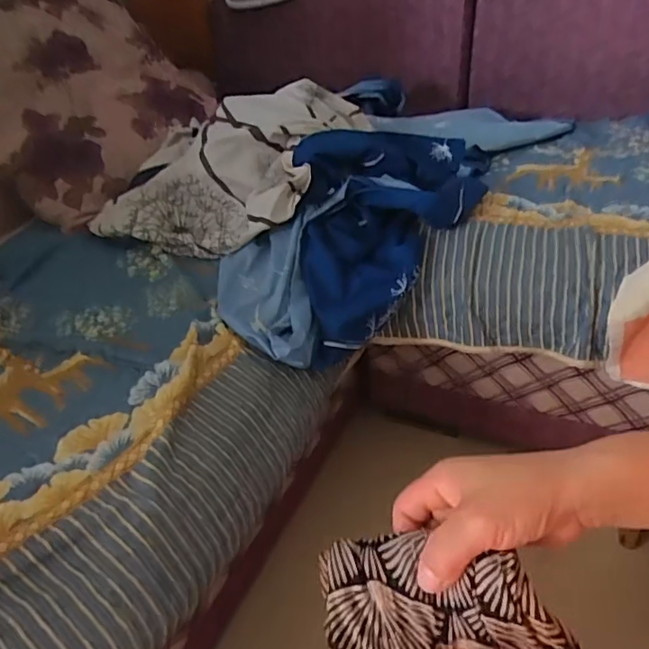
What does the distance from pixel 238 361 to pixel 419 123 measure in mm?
703

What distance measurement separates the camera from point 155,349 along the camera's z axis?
73.3cm

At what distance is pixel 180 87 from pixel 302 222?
0.565 m

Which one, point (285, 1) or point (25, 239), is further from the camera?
point (285, 1)

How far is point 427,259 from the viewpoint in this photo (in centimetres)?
87.4

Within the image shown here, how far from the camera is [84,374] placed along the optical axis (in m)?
0.693

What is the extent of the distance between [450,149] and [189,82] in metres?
0.642

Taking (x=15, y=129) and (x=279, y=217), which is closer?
(x=279, y=217)

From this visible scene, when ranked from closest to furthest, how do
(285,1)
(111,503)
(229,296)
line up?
(111,503) → (229,296) → (285,1)

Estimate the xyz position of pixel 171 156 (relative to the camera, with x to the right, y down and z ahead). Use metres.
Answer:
(-0.285, -0.313, 1.043)

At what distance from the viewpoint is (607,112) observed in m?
1.262

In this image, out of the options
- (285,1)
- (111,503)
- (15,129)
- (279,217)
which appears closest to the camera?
(111,503)

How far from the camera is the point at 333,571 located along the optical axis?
33.4 centimetres

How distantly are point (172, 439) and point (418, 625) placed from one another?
0.362 m

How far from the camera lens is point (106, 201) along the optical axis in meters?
1.024

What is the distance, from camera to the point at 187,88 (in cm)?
123.6

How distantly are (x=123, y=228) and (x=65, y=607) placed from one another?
24.28 inches

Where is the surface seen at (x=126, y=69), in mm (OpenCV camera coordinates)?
(-406, -522, 1147)

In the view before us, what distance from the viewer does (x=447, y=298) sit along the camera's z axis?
0.814 m

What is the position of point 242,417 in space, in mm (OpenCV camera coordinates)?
(-97, 110, 661)

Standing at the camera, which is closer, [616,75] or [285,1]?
[616,75]

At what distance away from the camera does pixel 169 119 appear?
44.80 inches

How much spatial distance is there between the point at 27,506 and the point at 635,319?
65.1 cm
